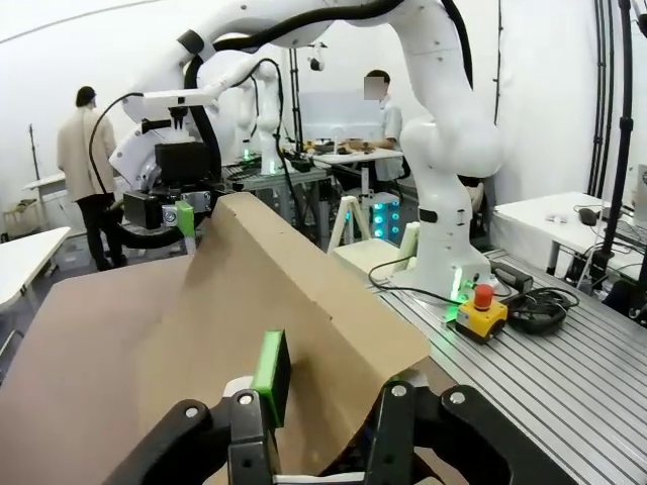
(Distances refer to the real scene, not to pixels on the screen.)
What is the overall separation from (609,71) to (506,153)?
1.08 m

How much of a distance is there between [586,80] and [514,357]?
2.15 meters

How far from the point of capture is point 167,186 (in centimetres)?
35.4

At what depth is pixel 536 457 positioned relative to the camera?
76mm

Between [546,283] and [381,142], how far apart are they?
5.702 feet

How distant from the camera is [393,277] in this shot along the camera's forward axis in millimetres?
906

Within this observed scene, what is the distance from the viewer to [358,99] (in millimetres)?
2250

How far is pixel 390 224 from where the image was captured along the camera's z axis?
287.4 cm

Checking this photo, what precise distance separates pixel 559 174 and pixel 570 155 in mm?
167

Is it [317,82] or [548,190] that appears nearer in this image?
[548,190]

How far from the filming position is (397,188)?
3137 millimetres

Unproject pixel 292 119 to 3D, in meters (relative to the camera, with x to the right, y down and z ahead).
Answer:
(-0.239, -0.980, 2.698)

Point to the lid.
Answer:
[272, 302]

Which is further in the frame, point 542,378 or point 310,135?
point 310,135

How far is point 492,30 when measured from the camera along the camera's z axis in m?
2.30

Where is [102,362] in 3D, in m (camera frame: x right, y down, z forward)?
(-0.309, 0.160, 0.432)

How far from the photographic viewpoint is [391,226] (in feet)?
9.45
